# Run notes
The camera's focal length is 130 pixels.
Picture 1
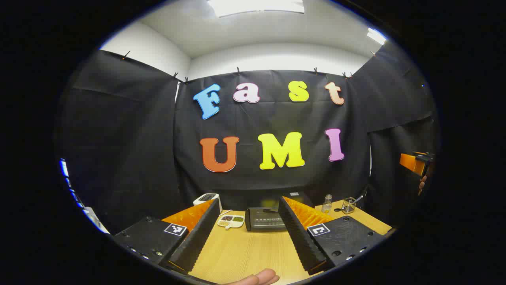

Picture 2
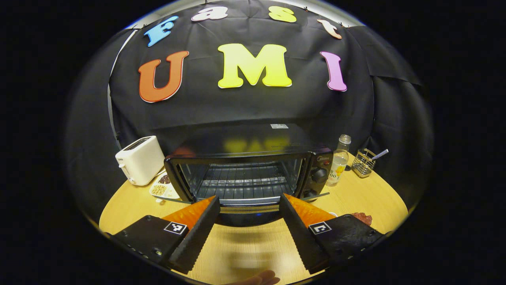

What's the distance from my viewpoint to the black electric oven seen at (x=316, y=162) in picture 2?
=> 7.9 in.
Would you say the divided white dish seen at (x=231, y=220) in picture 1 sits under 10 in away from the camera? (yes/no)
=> No.
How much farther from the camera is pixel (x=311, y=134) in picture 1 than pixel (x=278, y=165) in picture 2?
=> 17.3 in.
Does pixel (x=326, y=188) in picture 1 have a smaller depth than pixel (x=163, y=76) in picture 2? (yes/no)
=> No.
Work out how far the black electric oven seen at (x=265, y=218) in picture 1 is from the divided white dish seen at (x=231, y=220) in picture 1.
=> 8.0 in.
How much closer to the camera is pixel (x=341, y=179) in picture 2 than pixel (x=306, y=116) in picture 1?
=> 20.5 in.
